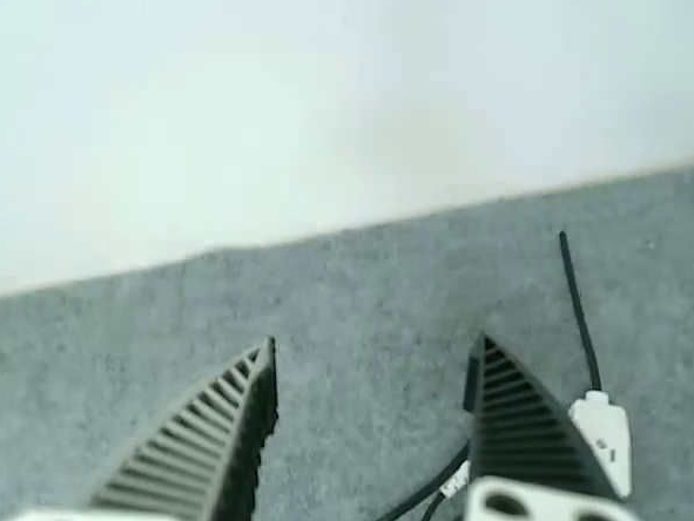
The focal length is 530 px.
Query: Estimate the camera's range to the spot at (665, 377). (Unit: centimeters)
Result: 33.5 cm
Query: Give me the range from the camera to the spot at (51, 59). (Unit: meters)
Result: 0.282 m
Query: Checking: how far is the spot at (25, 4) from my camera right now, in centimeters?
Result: 25.7 cm
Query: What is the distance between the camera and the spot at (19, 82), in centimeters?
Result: 29.0 cm
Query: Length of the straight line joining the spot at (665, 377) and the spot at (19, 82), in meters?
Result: 0.418 m
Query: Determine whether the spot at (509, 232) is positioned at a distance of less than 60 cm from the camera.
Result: yes
